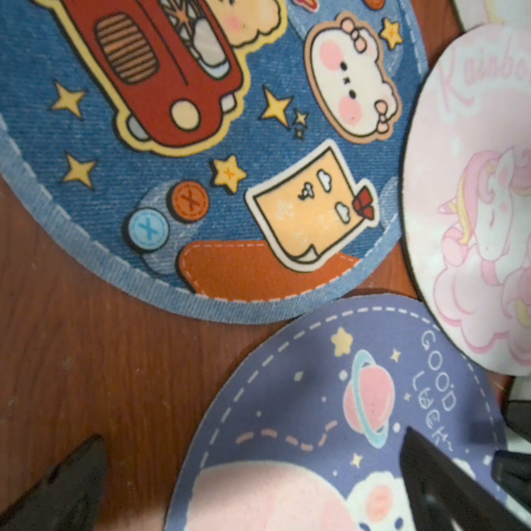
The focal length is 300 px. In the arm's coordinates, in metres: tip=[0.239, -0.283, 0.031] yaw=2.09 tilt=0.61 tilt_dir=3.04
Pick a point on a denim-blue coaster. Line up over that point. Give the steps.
Denim-blue coaster: at (205, 138)
Going straight down, the gripper lands at: (240, 418)
Error right in the image ≈ -0.013 m
Error up in the image ≈ 0.094 m
Image right, in the arm's axes = (cos(yaw), sin(yaw)) = (cos(2.09), sin(2.09)) = (-0.496, 0.868)
Image up, in the arm's axes = (-sin(yaw), cos(yaw)) = (-0.868, -0.496)
Move = error right × image right + error up × image up = -0.013 × (-0.496, 0.868) + 0.094 × (-0.868, -0.496) = (-0.075, -0.058) m
Goal = tip + move = (0.239, -0.283) + (-0.075, -0.058) = (0.164, -0.341) m
Distance to move = √((-0.075)² + (-0.058)²) = 0.095 m
Already lined up (within 0.02 m)? 0.095 ≥ 0.02, so no
